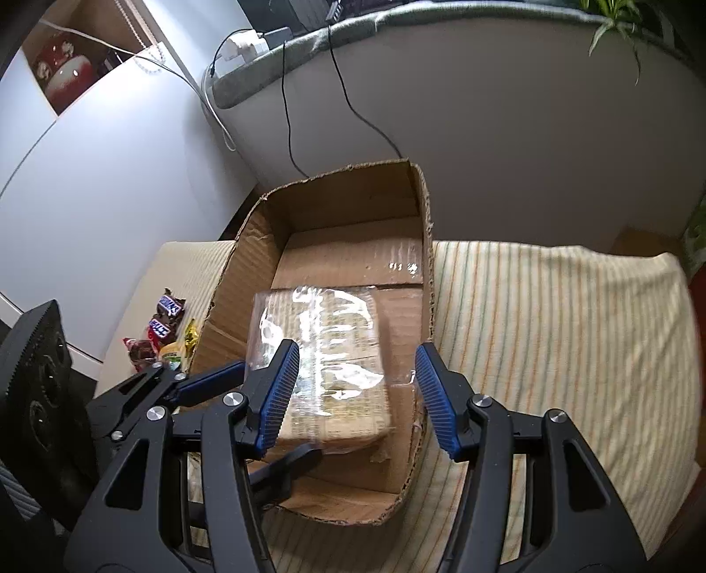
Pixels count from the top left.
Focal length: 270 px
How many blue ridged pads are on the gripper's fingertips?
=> There are two blue ridged pads.
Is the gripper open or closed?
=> The gripper is open.
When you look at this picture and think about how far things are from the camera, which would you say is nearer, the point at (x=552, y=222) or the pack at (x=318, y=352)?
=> Closer: the pack at (x=318, y=352)
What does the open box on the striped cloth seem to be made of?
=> It seems to be made of brown corrugated cardboard.
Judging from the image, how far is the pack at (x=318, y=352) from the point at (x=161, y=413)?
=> About 117 mm apart.
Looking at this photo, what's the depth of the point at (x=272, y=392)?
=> Close to 83 mm.
